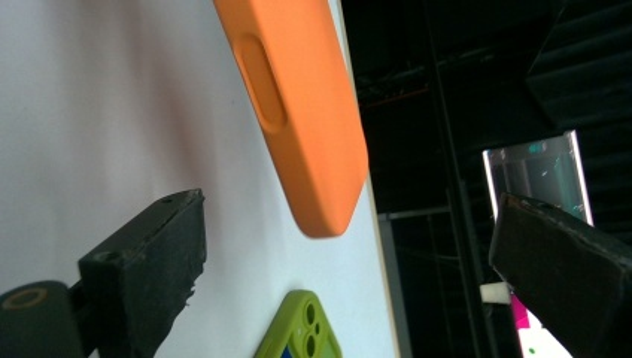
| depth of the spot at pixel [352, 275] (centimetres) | 30.1 |
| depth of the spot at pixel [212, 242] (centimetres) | 15.4 |
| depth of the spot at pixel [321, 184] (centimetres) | 9.6 |
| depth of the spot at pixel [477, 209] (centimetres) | 125.5 |
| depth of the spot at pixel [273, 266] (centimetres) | 19.4 |
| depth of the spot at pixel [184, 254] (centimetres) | 7.7 |
